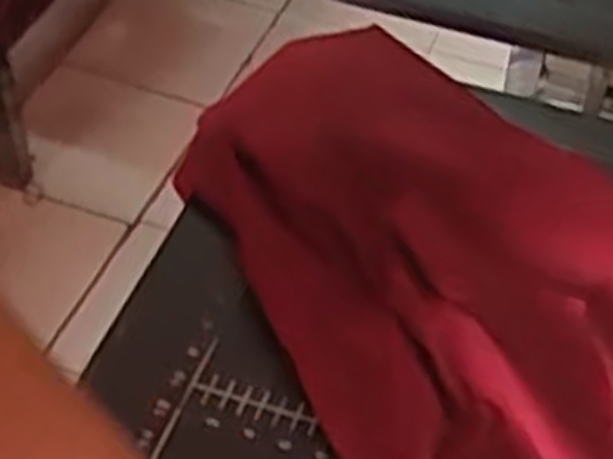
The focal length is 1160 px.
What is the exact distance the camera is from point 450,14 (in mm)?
890

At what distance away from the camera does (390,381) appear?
0.62m

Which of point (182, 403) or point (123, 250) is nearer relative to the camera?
point (182, 403)

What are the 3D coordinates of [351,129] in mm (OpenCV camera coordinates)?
(30, -65, 758)

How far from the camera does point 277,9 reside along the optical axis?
253.0 cm

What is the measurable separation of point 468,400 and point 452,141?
0.688ft

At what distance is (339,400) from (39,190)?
5.396 ft

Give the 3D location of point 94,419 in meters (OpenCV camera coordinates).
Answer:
(-0.085, 0.077, 0.472)

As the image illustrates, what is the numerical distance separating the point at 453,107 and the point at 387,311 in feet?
0.67

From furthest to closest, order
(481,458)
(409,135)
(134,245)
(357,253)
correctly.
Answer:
(134,245), (409,135), (357,253), (481,458)

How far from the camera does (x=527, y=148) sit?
757 millimetres

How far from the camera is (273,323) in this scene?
25.60 inches

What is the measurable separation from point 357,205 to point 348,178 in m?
0.03

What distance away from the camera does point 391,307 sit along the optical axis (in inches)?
25.25

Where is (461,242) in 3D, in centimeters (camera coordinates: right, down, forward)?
(9.0, 0.7, 67.1)

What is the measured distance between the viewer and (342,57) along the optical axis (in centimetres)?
83.5

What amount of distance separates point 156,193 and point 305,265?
1.43 meters

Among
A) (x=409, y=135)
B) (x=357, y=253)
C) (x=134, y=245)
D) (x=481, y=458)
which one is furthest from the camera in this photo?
(x=134, y=245)

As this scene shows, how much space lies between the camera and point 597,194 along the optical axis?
715mm

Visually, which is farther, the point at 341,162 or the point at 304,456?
the point at 341,162

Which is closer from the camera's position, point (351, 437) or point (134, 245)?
point (351, 437)

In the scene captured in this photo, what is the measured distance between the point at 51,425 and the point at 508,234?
1.033 feet

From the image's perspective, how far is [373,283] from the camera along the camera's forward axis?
656 millimetres
